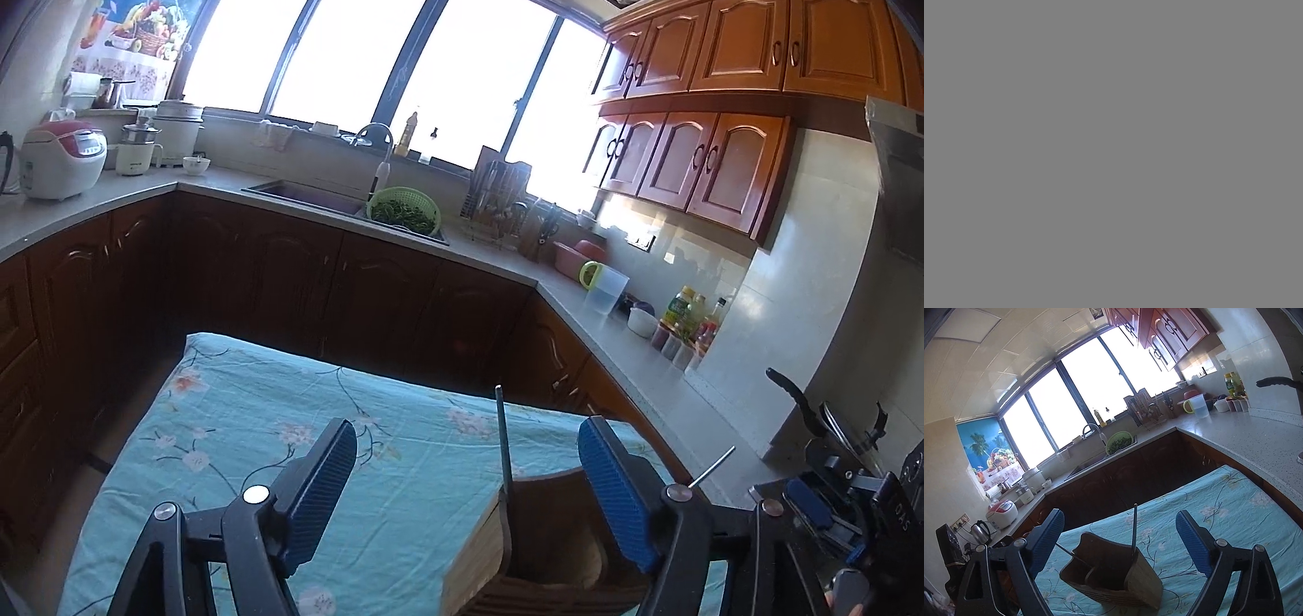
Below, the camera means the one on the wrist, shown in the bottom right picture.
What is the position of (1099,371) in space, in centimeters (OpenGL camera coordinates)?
(-17.3, 107.8, -162.1)

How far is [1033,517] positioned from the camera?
1.154 metres

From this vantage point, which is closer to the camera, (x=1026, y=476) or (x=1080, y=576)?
(x=1080, y=576)

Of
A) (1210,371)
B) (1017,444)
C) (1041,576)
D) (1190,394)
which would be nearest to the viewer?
(1041,576)

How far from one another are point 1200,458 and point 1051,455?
5.882ft

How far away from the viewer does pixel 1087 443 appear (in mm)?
1719

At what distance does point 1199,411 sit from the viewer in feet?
2.927

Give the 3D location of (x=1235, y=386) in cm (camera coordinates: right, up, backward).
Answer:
(76.3, 49.3, -65.5)

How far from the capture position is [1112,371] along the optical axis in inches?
63.15

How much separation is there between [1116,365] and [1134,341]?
386 mm

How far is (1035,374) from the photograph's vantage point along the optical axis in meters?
1.634

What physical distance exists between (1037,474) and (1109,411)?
112.5 cm

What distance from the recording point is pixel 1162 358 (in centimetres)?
114.5

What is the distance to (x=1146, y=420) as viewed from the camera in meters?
1.448

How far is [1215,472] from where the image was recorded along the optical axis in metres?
0.441

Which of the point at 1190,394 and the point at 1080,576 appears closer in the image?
the point at 1080,576

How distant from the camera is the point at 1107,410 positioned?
66.97 inches

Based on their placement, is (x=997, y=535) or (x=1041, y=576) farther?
(x=997, y=535)

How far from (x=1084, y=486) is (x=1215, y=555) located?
132.2 centimetres

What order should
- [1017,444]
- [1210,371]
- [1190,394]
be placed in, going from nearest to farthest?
[1210,371] < [1190,394] < [1017,444]

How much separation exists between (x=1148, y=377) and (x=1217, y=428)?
1.273m

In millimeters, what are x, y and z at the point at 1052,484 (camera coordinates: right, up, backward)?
(-659, -241, -1586)

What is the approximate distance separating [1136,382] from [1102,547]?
5.837 ft
